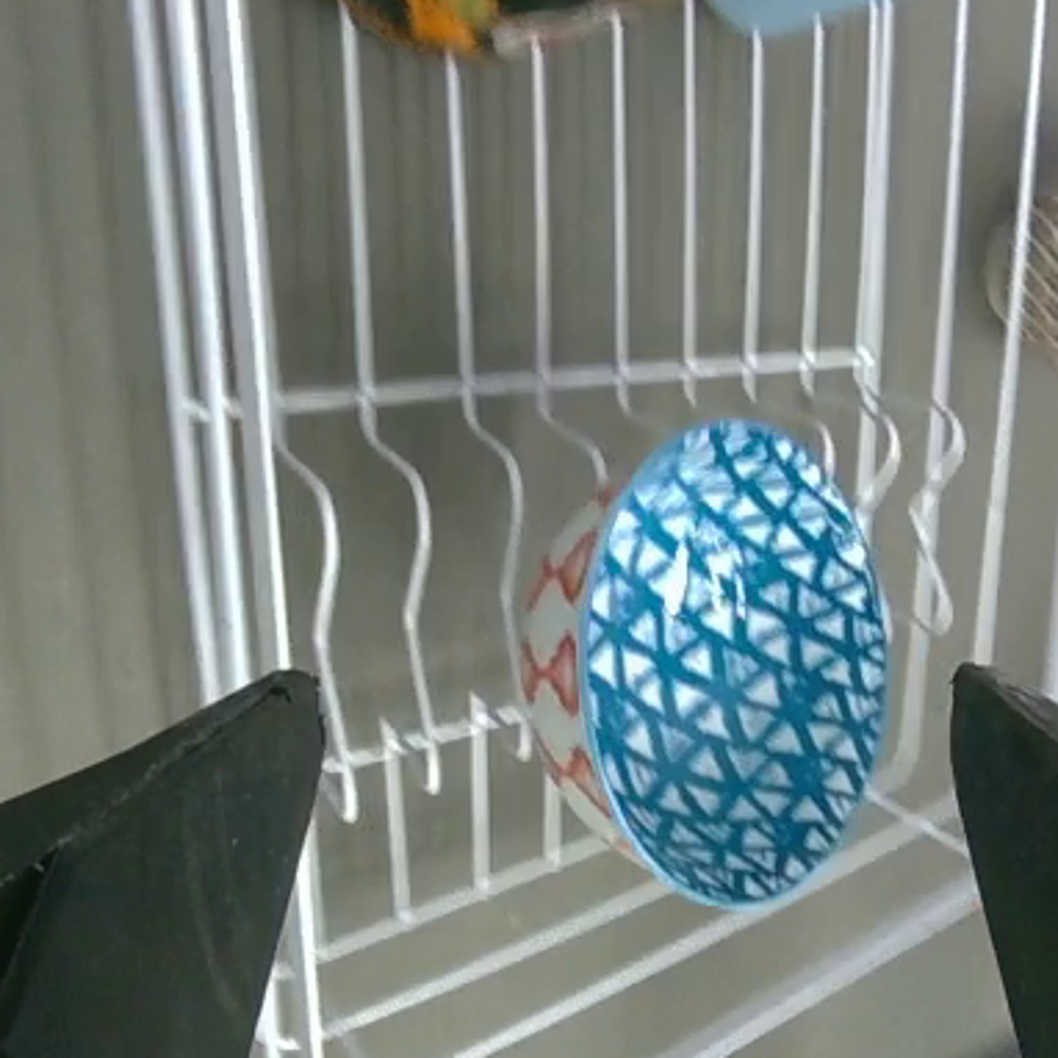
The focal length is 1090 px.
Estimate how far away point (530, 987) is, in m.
0.425
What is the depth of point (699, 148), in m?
0.380
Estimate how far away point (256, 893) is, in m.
0.125
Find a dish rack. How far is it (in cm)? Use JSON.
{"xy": [317, 558], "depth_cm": 32.6}
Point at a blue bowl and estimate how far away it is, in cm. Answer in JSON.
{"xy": [735, 635], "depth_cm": 30.1}
